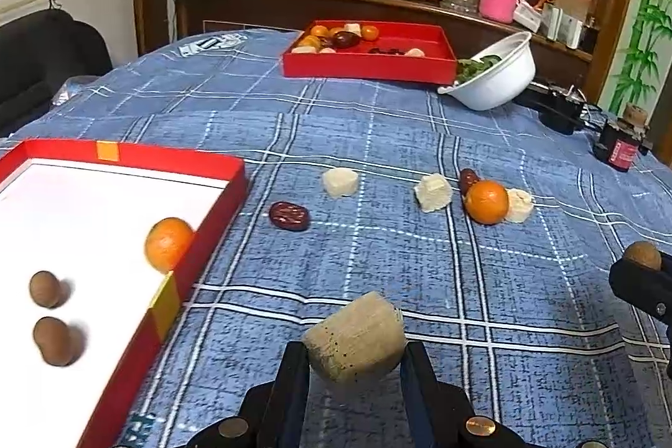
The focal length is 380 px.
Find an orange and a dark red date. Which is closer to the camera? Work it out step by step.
Orange: pixel (168, 243), depth ≈ 19.6 cm
Dark red date: pixel (289, 215), depth ≈ 24.7 cm
Depths: 19.6 < 24.7
Closer: orange
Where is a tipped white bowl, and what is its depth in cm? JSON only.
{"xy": [498, 83], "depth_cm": 38.9}
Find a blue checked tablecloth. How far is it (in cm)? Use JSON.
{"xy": [501, 301], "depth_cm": 22.6}
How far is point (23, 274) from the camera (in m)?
0.19
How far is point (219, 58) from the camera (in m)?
0.52
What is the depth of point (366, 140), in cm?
35.2
